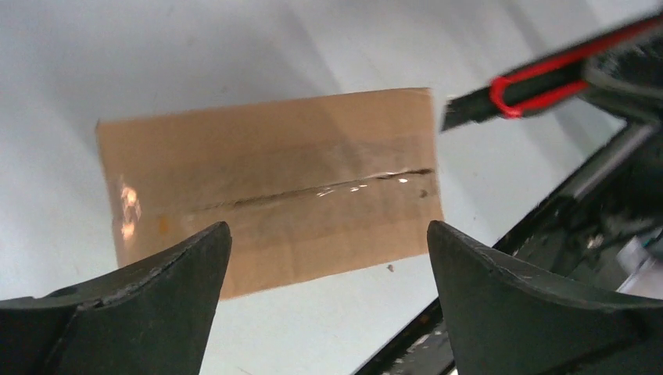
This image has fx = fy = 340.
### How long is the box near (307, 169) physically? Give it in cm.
~17.3 cm

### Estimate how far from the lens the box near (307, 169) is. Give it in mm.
~181 mm

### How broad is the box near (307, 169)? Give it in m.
~0.097 m

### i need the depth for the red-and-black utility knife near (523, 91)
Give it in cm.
~19.4 cm

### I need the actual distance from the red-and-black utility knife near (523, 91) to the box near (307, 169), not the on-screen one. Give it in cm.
~13.3 cm

